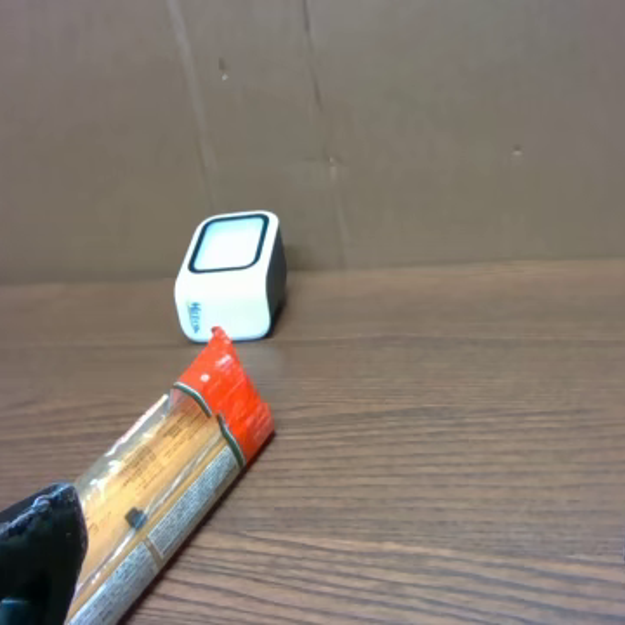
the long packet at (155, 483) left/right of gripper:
Left
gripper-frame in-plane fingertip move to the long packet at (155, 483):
11 centimeters to the left and 14 centimeters down
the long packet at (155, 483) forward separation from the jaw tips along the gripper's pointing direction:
16 centimeters
